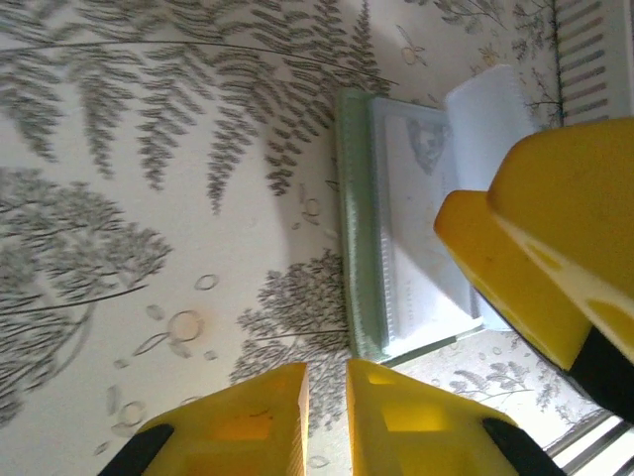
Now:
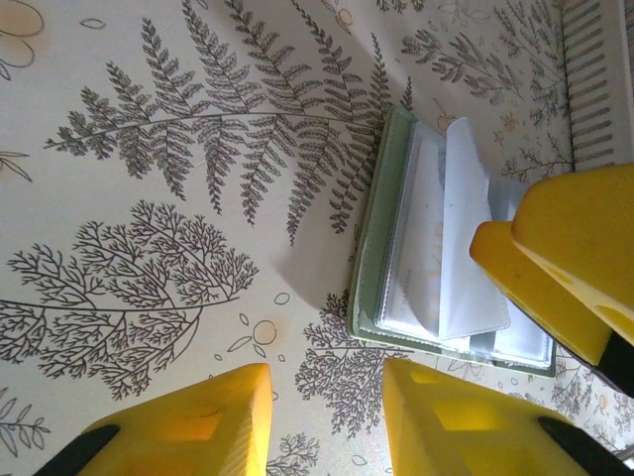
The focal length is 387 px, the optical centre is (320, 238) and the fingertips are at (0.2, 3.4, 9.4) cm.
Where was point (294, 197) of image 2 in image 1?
[216, 153]
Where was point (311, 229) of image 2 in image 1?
[242, 192]
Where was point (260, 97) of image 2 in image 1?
[158, 20]
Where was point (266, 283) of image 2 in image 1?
[184, 264]
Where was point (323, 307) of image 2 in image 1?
[262, 289]
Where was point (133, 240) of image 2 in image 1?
out of view
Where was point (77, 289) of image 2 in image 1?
out of view
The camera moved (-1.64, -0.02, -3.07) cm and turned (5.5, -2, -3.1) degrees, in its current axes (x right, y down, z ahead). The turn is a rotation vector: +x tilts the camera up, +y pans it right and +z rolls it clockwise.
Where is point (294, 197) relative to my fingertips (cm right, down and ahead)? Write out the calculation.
Match in image 1: (216, 153)
Lens distortion: small
With the camera's turn undone = (216, 153) rotated by (-5.5, 2, 3.1) degrees = (236, 187)
Parallax in x = 236 - 294 = -58 px
Pixels from centre = 236 - 320 = -84 px
Depth = (focal length × move right - pixels from centre × move ahead) / parallax = (387 × (-1.64) - (-84) × (-3.07)) / (-58) = (-634.68 - 257.88) / (-58) = -892.56 / (-58) = 15.4 cm
Right of the camera = (x - centre x) × depth / focal length = (294 - 320) × 15.4 / 387 = -1.0 cm
Down from the camera = (y - centre y) × depth / focal length = (197 - 238) × 15.4 / 387 = -1.6 cm
Offset = (right, down, depth) - fingertips = (-1.0, -1.6, 15.4) - (0.2, 3.4, 9.4) = (-1.2, -5.0, 6.0) cm
If I closed now, would that point be between the fingertips? no
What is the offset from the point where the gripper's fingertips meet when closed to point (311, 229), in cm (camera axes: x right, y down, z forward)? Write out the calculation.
Match in image 1: (242, 192)
Lens distortion: small
With the camera's turn undone = (242, 192) rotated by (-5.5, 2, 3.1) degrees = (258, 226)
Parallax in x = 258 - 311 = -53 px
Pixels from centre = 258 - 320 = -62 px
Depth = (focal length × move right - pixels from centre × move ahead) / parallax = (387 × (-1.64) - (-62) × (-3.07)) / (-53) = (-634.68 - 190.34) / (-53) = -825.02 / (-53) = 15.6 cm
Right of the camera = (x - centre x) × depth / focal length = (311 - 320) × 15.6 / 387 = -0.4 cm
Down from the camera = (y - centre y) × depth / focal length = (229 - 238) × 15.6 / 387 = -0.4 cm
Offset = (right, down, depth) - fingertips = (-0.4, -0.4, 15.6) - (0.2, 3.4, 9.4) = (-0.6, -3.8, 6.2) cm
If I closed now, would that point be between the fingertips? no
